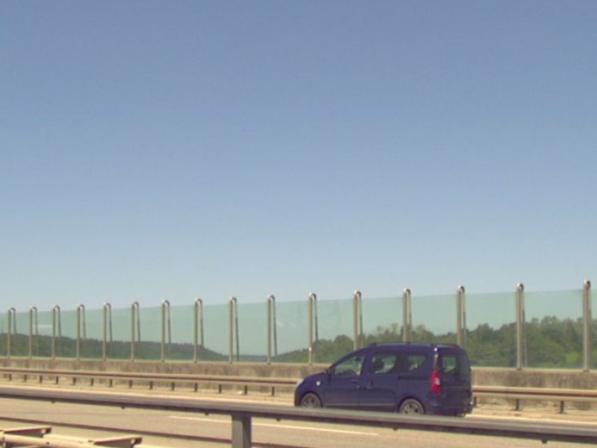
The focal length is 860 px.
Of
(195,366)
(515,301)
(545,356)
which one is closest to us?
(545,356)

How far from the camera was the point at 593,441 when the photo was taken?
51.9ft

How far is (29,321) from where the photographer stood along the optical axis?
137 ft

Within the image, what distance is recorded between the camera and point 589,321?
23.9 metres

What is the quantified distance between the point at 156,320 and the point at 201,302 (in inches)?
104

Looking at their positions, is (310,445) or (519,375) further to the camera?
(519,375)

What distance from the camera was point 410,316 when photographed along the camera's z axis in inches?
1098

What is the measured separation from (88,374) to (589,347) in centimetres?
2284

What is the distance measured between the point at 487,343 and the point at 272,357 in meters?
15.0

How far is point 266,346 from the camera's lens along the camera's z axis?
31292 mm

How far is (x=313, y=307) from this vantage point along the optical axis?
30460 mm

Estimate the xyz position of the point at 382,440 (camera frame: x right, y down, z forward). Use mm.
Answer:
(1538, 3836, 15365)

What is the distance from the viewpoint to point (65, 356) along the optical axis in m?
39.6

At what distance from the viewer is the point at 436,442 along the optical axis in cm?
1543

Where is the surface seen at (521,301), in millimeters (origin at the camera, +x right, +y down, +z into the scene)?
(6552, 2220, 25334)

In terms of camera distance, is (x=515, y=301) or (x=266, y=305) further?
(x=266, y=305)

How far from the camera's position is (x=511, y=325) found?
25.5 m

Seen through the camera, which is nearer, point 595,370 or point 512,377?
point 512,377

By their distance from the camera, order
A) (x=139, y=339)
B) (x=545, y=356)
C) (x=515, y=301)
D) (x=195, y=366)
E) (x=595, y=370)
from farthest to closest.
(x=139, y=339) → (x=195, y=366) → (x=515, y=301) → (x=595, y=370) → (x=545, y=356)

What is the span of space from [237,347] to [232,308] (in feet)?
4.95

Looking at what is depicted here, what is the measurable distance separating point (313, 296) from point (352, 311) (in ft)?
6.12

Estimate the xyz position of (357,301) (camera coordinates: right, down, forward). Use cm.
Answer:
(203, 258, 2934)

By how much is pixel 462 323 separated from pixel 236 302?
1002 centimetres
